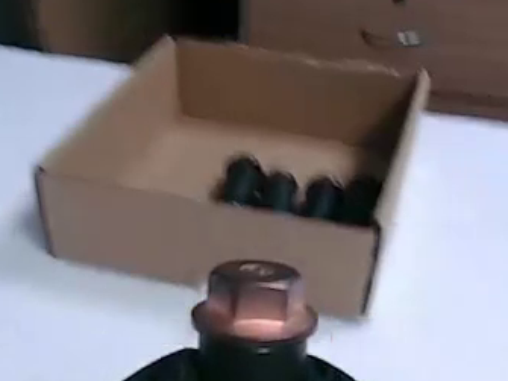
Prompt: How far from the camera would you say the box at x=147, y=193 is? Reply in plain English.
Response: Estimated at 277 millimeters.

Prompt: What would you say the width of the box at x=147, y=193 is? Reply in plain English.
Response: Somewhere near 150 millimeters.

